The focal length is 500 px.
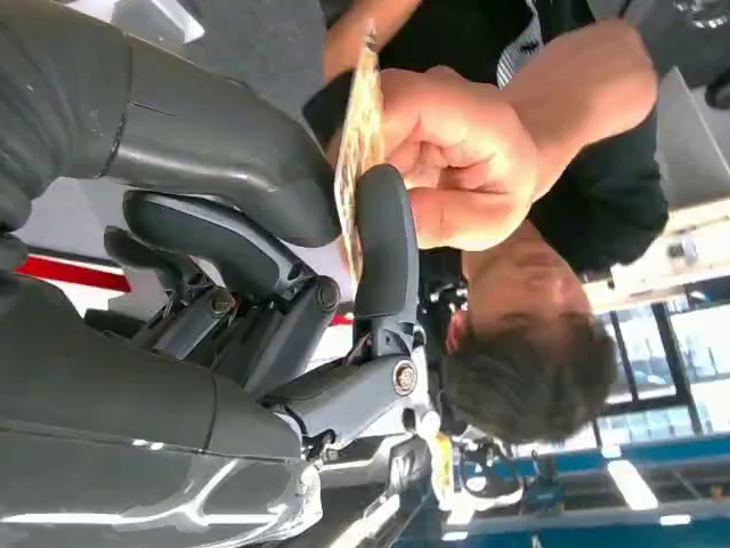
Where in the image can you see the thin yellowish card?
[359, 137]

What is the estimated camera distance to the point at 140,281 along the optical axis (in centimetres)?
128.7

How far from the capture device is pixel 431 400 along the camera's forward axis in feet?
6.492

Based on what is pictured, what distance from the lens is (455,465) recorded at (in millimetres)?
2136

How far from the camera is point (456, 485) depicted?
213.8 cm

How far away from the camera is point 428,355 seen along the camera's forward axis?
203.6 cm

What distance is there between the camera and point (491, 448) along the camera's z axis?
2.160 m
